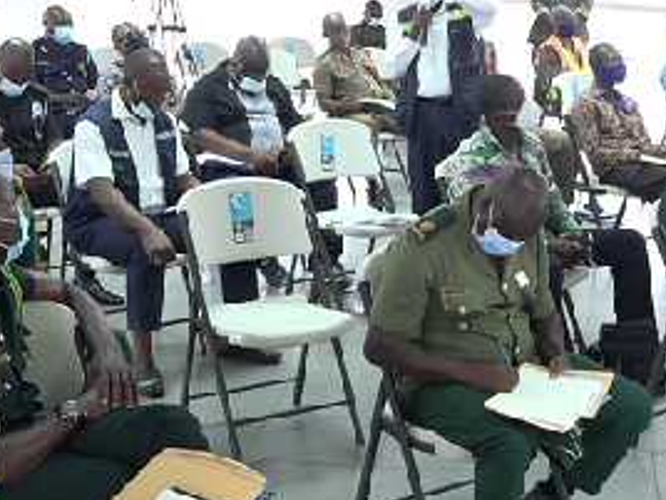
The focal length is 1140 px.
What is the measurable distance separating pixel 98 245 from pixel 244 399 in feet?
2.75

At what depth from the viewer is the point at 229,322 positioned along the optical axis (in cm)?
378

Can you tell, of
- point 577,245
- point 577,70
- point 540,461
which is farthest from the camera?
point 577,70

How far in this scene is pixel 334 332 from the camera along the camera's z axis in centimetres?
371

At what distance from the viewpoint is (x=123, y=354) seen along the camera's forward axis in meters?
2.88

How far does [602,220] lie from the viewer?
6408mm

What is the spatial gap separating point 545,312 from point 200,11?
799 inches

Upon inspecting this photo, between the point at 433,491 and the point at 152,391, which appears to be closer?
the point at 433,491

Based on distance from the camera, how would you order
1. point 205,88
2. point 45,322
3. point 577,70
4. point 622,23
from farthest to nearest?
point 622,23
point 577,70
point 205,88
point 45,322

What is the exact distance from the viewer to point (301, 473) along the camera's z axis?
3779mm

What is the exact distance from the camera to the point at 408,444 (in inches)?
118

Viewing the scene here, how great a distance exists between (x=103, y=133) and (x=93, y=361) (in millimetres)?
1997

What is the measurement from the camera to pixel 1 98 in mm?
5882

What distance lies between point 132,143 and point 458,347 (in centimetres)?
216

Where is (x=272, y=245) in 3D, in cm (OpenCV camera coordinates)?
(-22, -2, 415)

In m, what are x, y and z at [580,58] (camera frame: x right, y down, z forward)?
(1.88, -1.46, 8.54)

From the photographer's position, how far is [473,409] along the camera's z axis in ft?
9.33

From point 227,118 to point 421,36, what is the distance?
1.13m

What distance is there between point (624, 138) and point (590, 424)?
3426 mm

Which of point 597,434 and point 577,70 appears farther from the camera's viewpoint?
point 577,70

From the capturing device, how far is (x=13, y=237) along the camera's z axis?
257 centimetres

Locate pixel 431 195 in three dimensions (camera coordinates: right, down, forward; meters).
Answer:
(0.53, -0.30, 6.16)

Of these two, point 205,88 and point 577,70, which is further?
point 577,70
